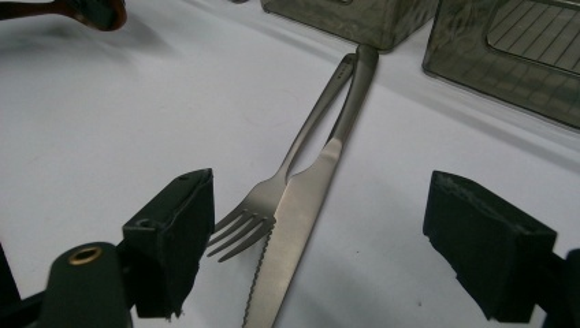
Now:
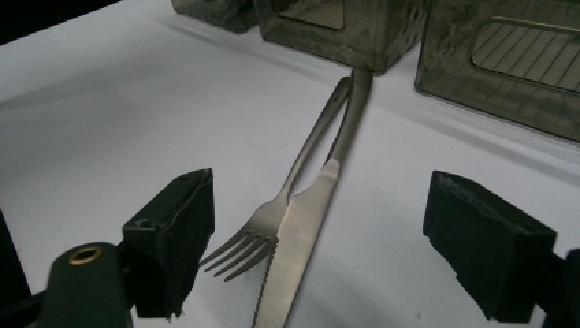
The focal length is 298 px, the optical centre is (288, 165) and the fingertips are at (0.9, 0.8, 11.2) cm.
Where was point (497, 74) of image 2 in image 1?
[511, 56]
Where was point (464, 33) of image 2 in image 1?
[482, 9]
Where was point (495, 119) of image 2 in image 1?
[505, 105]
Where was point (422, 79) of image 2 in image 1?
[430, 60]
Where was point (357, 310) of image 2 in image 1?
[356, 296]
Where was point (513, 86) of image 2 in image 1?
[526, 70]
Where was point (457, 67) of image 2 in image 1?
[470, 47]
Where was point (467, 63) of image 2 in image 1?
[481, 43]
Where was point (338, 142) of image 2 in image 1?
[341, 121]
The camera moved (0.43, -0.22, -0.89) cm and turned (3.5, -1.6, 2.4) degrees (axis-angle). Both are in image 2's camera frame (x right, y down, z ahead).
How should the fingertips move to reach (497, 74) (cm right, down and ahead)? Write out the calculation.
Match in image 1: (511, 56)
Lens distortion: small
With the camera's turn undone = (511, 56) rotated by (-3.5, 1.6, -2.4) degrees = (515, 65)
Disparity in x = 515 - 497 = 18 px
Pixels from centre = 515 - 288 = 227 px
Depth = (focal length × move right - pixels from centre × move ahead) / disparity = (298 × 0.43 - 227 × (-0.89)) / 18 = (128.14 - (-202.03)) / 18 = 330.17 / 18 = 18.3 cm
Right of the camera = (x - centre x) × depth / focal length = (497 - 288) × 18.3 / 298 = 12.8 cm
Down from the camera = (y - centre y) × depth / focal length = (74 - 165) × 18.3 / 298 = -5.6 cm
From the fingertips = (right, down, depth) - fingertips = (12.8, -5.6, 18.3) - (0.9, 0.8, 11.2) = (11.9, -6.4, 7.1) cm
Is that point where the fingertips would close? no
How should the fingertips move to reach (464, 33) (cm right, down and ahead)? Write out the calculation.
Match in image 1: (482, 9)
Lens distortion: small
With the camera's turn undone = (482, 9) rotated by (-3.5, 1.6, -2.4) degrees = (482, 21)
Disparity in x = 482 - 464 = 18 px
Pixels from centre = 482 - 288 = 194 px
Depth = (focal length × move right - pixels from centre × move ahead) / disparity = (298 × 0.43 - 194 × (-0.89)) / 18 = (128.14 - (-172.66)) / 18 = 300.8 / 18 = 16.7 cm
Right of the camera ≈ 10.0 cm
Down from the camera ≈ -7.5 cm
From the fingertips = (right, down, depth) - fingertips = (10.0, -7.5, 16.7) - (0.9, 0.8, 11.2) = (9.1, -8.3, 5.5) cm
Is that point where the fingertips would close? no
